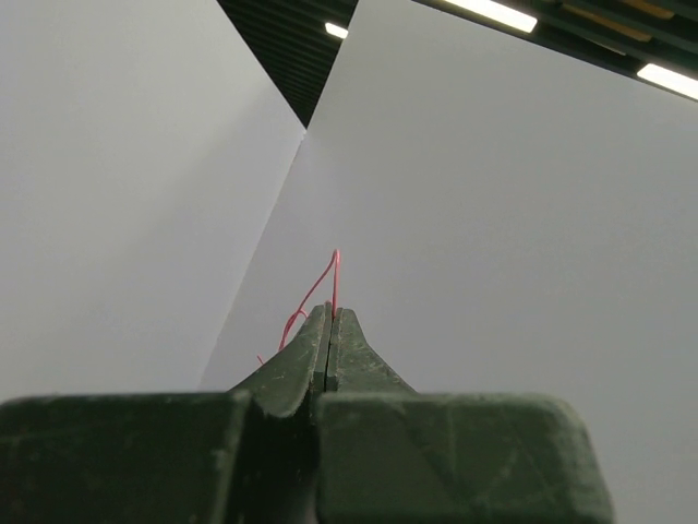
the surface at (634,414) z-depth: 61cm
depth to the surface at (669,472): 61cm
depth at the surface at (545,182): 63cm
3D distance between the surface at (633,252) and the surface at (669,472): 32cm
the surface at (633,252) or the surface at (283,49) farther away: the surface at (283,49)
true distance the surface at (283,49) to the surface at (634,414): 264cm
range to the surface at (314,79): 271cm
